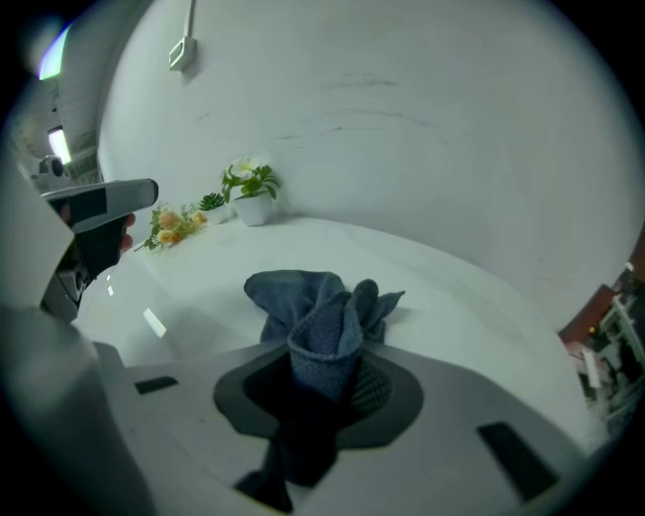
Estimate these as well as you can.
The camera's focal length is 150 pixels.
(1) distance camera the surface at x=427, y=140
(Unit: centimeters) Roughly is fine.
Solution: 19 centimeters, roughly.
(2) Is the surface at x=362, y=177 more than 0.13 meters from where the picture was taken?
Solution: Yes.
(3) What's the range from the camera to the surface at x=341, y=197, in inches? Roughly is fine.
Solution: 12 inches or so.
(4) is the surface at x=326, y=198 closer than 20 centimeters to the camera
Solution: No.
